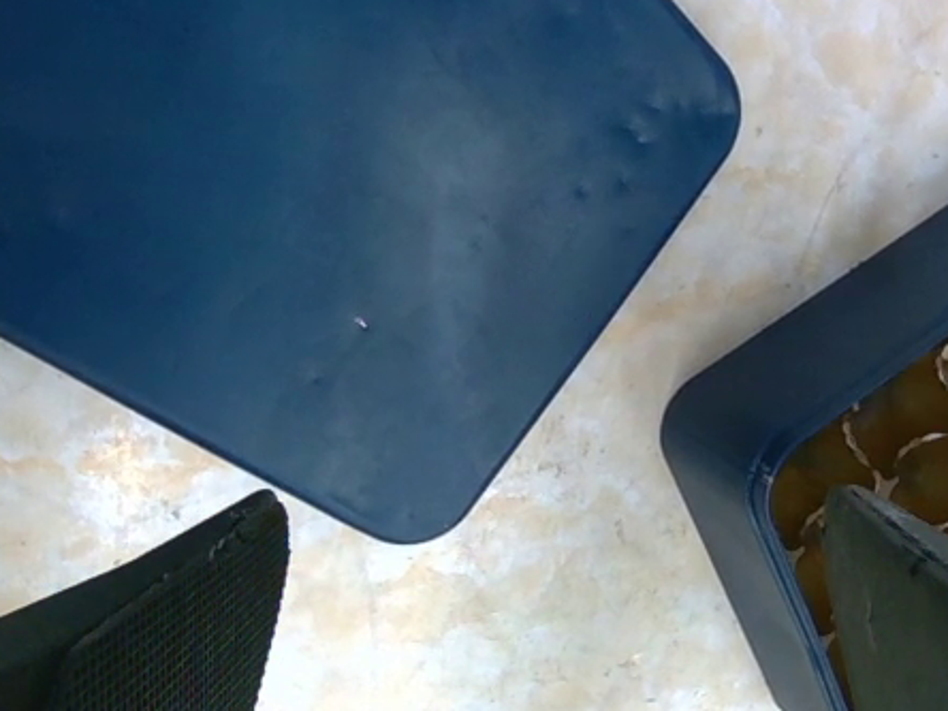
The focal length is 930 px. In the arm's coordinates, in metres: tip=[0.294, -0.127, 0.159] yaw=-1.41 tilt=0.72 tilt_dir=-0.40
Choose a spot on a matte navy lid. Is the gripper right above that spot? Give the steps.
Matte navy lid: at (297, 144)
Where the gripper would land: (355, 341)
Gap right in the picture ≈ -0.013 m
Gap up in the picture ≈ 0.055 m
Picture right, in the arm's axes = (cos(yaw), sin(yaw)) = (cos(-1.41), sin(-1.41)) = (0.160, -0.987)
Picture up, in the arm's axes = (-sin(yaw), cos(yaw)) = (0.987, 0.160)
Move = gap right × picture right + gap up × picture up = -0.013 × (0.160, -0.987) + 0.055 × (0.987, 0.160) = (0.052, 0.022) m
Goal = tip + move = (0.294, -0.127) + (0.052, 0.022) = (0.346, -0.105) m
Length of the move = √(0.052² + 0.022²) = 0.056 m
Lined up (within 0.02 m)? 0.056 ≥ 0.02, so no
